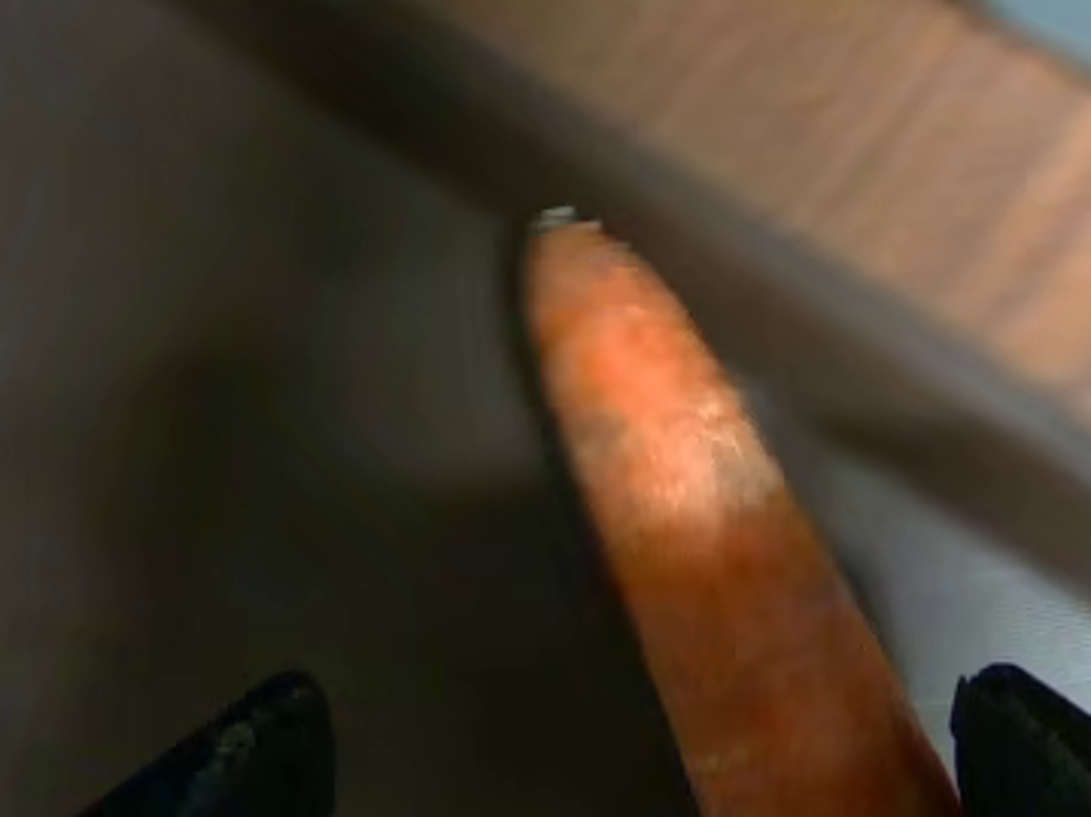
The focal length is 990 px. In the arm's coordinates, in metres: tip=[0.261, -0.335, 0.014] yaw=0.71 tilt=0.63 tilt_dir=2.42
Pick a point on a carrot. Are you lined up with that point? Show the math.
Carrot: at (825, 791)
Spot straight below the gripper: (653, 689)
Error right in the image ≈ 0.018 m
Error up in the image ≈ -0.004 m
Image right, in the arm's axes = (cos(yaw), sin(yaw)) = (cos(0.71), sin(0.71)) = (0.758, 0.652)
Image up, in the arm's axes = (-sin(yaw), cos(yaw)) = (-0.652, 0.758)
Move = error right * image right + error up * image up = 0.018 * (0.758, 0.652) + (-0.004) * (-0.652, 0.758) = (0.016, 0.009) m
Goal = tip + move = (0.261, -0.335) + (0.016, 0.009) = (0.277, -0.326) m
Distance to move = sqrt(0.016^2 + 0.009^2) = 0.018 m
Lined up (within 0.02 m)? 0.018 < 0.02, so yes
